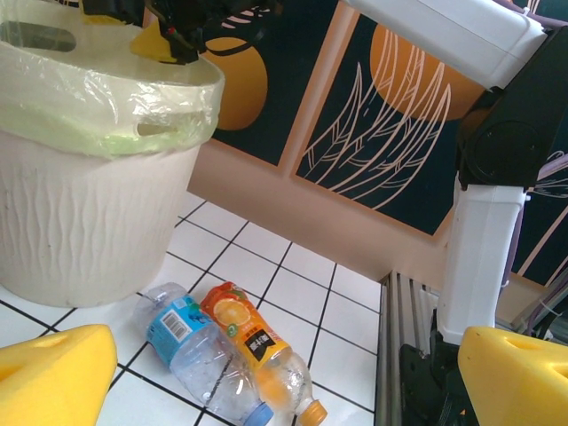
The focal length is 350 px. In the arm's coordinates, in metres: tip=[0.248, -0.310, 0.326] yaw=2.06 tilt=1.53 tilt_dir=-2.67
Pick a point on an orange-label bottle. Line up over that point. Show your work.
Orange-label bottle: at (227, 305)
Going straight down, the gripper lands: below the image
Gap right in the image ~ 0.009 m
Gap up in the image ~ 0.270 m
Image right, in the arm's axes = (cos(yaw), sin(yaw)) = (cos(2.06), sin(2.06)) = (-0.470, 0.883)
Image up, in the arm's axes = (-sin(yaw), cos(yaw)) = (-0.883, -0.470)
Move = gap right * image right + gap up * image up = 0.009 * (-0.470, 0.883) + 0.270 * (-0.883, -0.470) = (-0.243, -0.119) m
New position = tip + move = (0.248, -0.310) + (-0.243, -0.119) = (0.005, -0.429) m
Length of the move = sqrt((-0.243)**2 + (-0.119)**2) = 0.271 m
Lined up before moving (within 0.02 m)? 0.271 >= 0.02, so no
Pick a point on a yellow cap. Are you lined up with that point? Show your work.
Yellow cap: at (314, 413)
Going straight down, the gripper lands: below the image
Gap right in the image ~ 0.125 m
Gap up in the image ~ 0.163 m
Image right, in the arm's axes = (cos(yaw), sin(yaw)) = (cos(2.06), sin(2.06)) = (-0.470, 0.883)
Image up, in the arm's axes = (-sin(yaw), cos(yaw)) = (-0.883, -0.470)
Move = gap right * image right + gap up * image up = 0.125 * (-0.470, 0.883) + 0.163 * (-0.883, -0.470) = (-0.203, 0.034) m
New position = tip + move = (0.248, -0.310) + (-0.203, 0.034) = (0.045, -0.276) m
Length of the move = sqrt((-0.203)**2 + 0.034**2) = 0.206 m
Lined up (within 0.02 m)? 0.206 >= 0.02, so no
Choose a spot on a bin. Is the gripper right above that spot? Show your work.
Bin: at (105, 126)
Going straight down, the gripper lands: below the image
Gap right in the image ~ -0.145 m
Gap up in the image ~ 0.228 m
Image right, in the arm's axes = (cos(yaw), sin(yaw)) = (cos(2.06), sin(2.06)) = (-0.470, 0.883)
Image up, in the arm's axes = (-sin(yaw), cos(yaw)) = (-0.883, -0.470)
Move = gap right * image right + gap up * image up = -0.145 * (-0.470, 0.883) + 0.228 * (-0.883, -0.470) = (-0.133, -0.235) m
New position = tip + move = (0.248, -0.310) + (-0.133, -0.235) = (0.115, -0.545) m
Length of the move = sqrt((-0.133)**2 + (-0.235)**2) = 0.270 m
Lined up (within 0.02 m)? 0.270 >= 0.02, so no
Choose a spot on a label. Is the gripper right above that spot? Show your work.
Label: at (182, 319)
Going straight down, the gripper lands: below the image
Gap right in the image ~ -0.039 m
Gap up in the image ~ 0.221 m
Image right, in the arm's axes = (cos(yaw), sin(yaw)) = (cos(2.06), sin(2.06)) = (-0.470, 0.883)
Image up, in the arm's axes = (-sin(yaw), cos(yaw)) = (-0.883, -0.470)
Move = gap right * image right + gap up * image up = -0.039 * (-0.470, 0.883) + 0.221 * (-0.883, -0.470) = (-0.177, -0.138) m
New position = tip + move = (0.248, -0.310) + (-0.177, -0.138) = (0.071, -0.448) m
Length of the move = sqrt((-0.177)**2 + (-0.138)**2) = 0.224 m
Lined up (within 0.02 m)? 0.224 >= 0.02, so no
